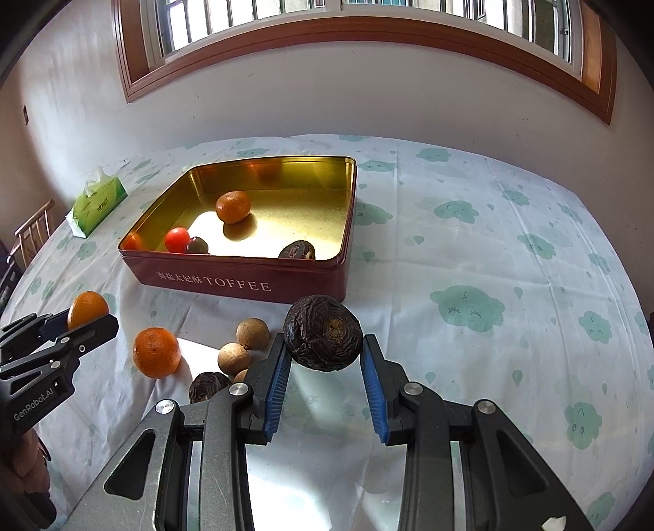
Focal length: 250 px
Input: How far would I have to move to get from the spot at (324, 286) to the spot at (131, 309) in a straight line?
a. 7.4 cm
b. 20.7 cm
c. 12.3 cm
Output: b. 20.7 cm
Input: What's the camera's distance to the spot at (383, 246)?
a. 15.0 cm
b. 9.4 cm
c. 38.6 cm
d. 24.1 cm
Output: d. 24.1 cm
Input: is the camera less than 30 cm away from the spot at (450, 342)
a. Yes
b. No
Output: a. Yes
